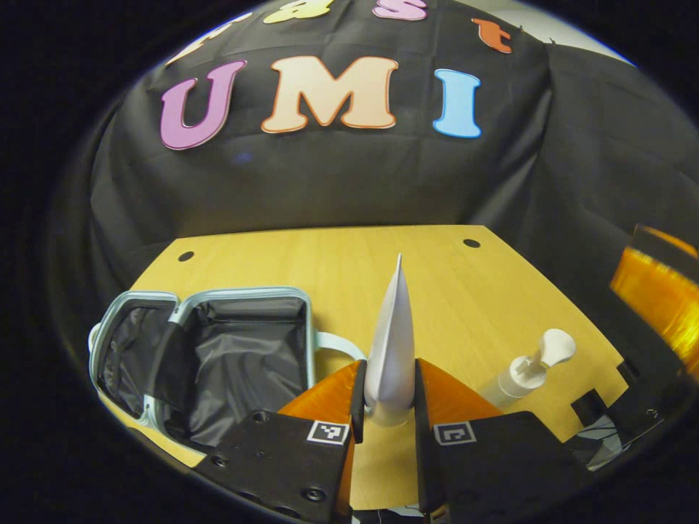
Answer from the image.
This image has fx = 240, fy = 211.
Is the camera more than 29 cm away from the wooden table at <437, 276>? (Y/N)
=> Y
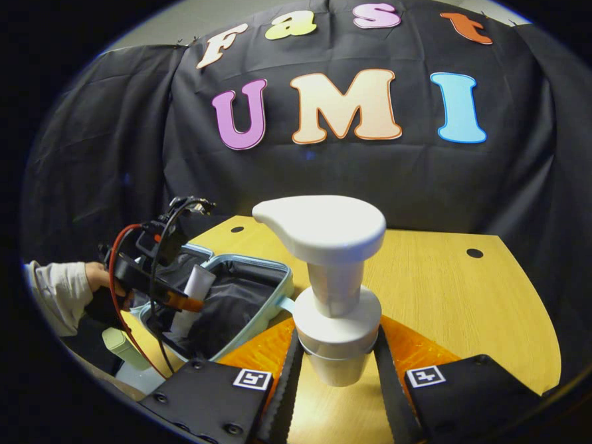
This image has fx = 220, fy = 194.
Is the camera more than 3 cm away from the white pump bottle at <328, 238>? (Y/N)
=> Y
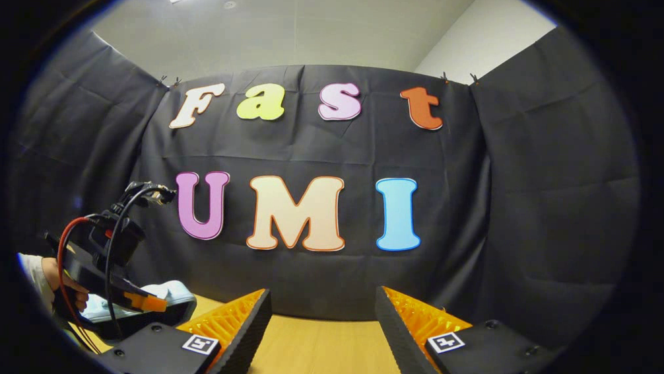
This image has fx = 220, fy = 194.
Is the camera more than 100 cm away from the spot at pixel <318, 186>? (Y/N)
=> N
